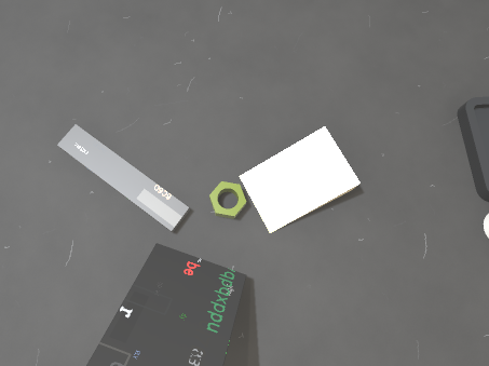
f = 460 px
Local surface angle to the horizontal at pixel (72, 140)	0 degrees
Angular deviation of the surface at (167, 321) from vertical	45 degrees
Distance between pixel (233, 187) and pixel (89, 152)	4.8 inches
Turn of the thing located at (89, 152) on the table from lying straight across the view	35 degrees
